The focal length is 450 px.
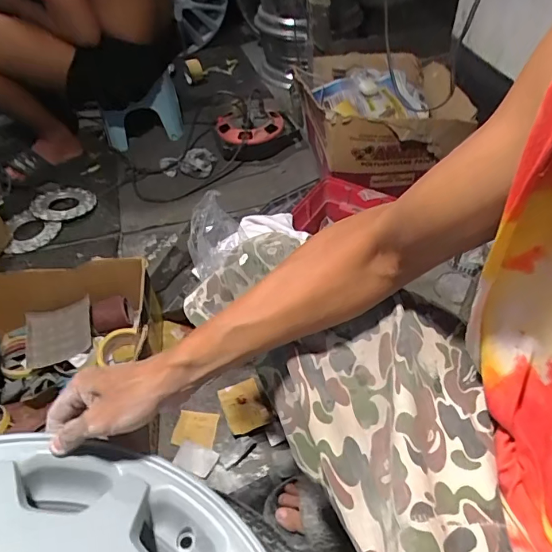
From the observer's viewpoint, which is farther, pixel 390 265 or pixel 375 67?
pixel 375 67

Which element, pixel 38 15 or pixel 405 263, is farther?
pixel 38 15

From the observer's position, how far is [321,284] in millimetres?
393

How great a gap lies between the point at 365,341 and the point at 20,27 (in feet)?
3.513

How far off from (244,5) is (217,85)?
28.1 centimetres

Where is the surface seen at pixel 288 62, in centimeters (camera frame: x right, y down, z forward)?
(4.0, -68.8, 144.8)

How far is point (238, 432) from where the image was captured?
2.484ft

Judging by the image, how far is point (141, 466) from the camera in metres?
0.420

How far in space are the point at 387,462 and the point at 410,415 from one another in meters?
0.046

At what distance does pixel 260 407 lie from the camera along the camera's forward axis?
804mm

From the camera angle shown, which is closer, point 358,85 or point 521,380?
point 521,380

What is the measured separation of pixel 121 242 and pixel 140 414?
2.645 feet

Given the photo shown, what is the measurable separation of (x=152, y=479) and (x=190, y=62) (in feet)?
4.959

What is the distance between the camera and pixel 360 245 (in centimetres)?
39.2

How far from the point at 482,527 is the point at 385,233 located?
0.753ft

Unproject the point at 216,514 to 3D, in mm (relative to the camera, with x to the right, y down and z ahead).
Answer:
(-53, 210, 394)

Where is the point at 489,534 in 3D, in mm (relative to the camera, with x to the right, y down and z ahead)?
(149, 181, 314)

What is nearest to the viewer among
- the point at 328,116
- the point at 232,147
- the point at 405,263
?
the point at 405,263

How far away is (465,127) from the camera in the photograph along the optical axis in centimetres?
104.0

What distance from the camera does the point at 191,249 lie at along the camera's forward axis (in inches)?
26.22

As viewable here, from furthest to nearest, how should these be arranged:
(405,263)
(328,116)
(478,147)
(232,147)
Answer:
(232,147) → (328,116) → (405,263) → (478,147)

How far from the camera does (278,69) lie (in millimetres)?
1441

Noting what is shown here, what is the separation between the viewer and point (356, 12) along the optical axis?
1.522 meters
